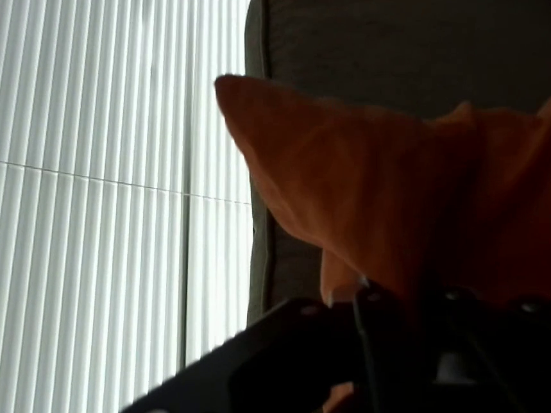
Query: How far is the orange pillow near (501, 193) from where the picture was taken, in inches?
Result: 6.5
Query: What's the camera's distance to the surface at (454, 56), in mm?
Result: 472
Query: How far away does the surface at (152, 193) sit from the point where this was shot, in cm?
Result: 71.0
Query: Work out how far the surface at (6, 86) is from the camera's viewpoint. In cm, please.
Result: 65.3
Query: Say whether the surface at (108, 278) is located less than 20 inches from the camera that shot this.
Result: No
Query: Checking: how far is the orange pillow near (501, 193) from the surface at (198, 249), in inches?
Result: 23.5
